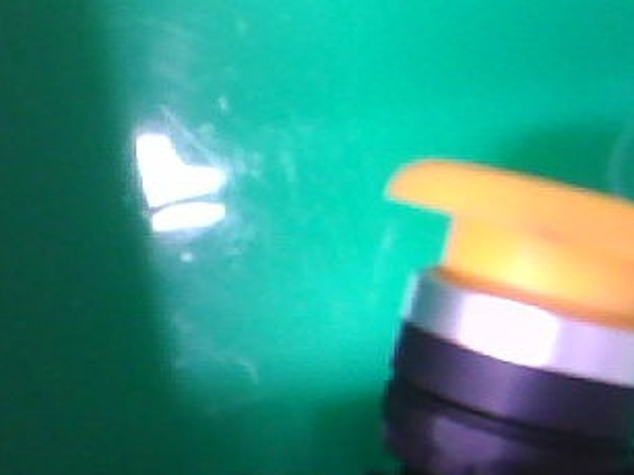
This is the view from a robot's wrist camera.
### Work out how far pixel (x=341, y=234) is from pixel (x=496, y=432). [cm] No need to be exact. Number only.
5

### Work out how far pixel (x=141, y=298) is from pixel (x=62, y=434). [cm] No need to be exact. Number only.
2

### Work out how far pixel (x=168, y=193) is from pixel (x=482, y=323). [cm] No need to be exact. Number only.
6

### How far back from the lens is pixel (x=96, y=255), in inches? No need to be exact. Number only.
5

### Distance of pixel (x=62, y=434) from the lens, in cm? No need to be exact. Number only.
14

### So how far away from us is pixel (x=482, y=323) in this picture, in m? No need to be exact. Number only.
0.10

